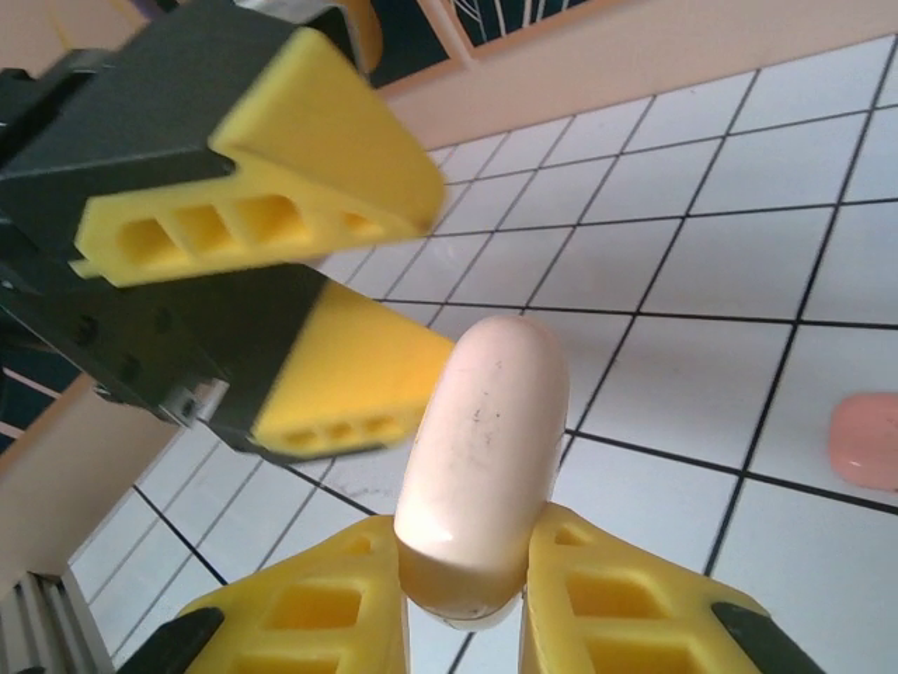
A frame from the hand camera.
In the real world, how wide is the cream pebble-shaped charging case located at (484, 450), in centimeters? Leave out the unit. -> 2.2
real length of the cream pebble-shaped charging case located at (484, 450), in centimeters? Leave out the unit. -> 4.9
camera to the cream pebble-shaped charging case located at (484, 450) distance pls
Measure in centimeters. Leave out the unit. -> 8.1
